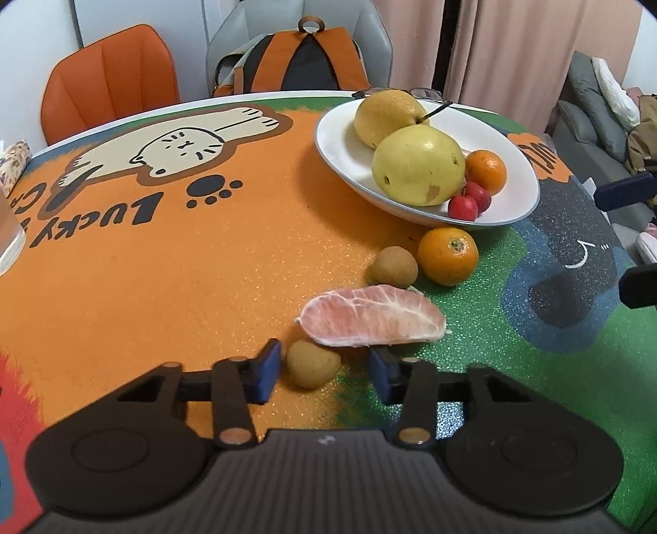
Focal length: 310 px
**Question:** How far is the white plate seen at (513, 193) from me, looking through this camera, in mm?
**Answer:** 228

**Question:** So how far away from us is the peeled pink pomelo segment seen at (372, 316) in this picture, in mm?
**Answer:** 150

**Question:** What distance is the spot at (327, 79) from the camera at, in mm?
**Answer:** 556

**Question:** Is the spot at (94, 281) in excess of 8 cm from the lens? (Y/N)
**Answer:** Y

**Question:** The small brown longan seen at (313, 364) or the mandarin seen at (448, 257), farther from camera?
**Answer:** mandarin

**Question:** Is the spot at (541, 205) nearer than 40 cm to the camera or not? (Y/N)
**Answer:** Y

